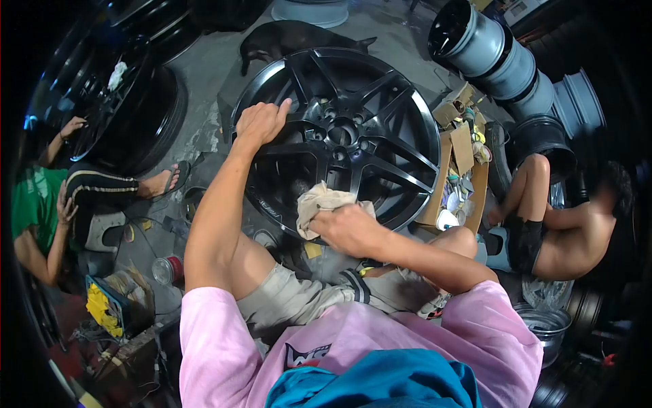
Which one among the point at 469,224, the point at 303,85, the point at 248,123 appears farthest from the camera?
the point at 469,224

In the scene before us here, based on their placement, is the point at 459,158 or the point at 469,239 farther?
the point at 459,158

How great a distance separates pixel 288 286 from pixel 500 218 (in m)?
1.190

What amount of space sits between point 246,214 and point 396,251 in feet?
2.008

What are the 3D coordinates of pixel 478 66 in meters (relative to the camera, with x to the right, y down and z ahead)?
(0.930, -0.922, 0.826)

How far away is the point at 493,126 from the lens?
85.9cm

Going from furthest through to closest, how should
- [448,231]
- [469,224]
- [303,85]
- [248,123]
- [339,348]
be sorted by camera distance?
[469,224] → [448,231] → [303,85] → [248,123] → [339,348]

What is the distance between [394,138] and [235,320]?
0.506 m

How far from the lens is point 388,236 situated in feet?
1.126

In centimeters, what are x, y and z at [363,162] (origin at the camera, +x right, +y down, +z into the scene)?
(7.0, -11.0, 44.9)

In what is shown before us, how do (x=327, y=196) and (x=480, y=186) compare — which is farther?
(x=480, y=186)

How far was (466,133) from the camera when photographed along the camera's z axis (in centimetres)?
73.9

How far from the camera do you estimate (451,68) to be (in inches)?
39.49

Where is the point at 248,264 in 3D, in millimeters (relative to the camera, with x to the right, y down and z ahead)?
(-142, 89, 329)

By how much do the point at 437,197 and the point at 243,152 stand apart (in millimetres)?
712

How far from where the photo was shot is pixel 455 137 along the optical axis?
0.744 metres

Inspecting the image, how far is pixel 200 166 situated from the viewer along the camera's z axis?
72.3 centimetres

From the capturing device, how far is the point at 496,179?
0.966 metres

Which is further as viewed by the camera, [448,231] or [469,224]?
[469,224]

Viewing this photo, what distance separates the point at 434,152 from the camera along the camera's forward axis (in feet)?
1.577

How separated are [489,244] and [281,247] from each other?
1117mm

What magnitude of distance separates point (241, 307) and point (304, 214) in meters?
0.214

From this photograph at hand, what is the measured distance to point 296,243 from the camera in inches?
30.16
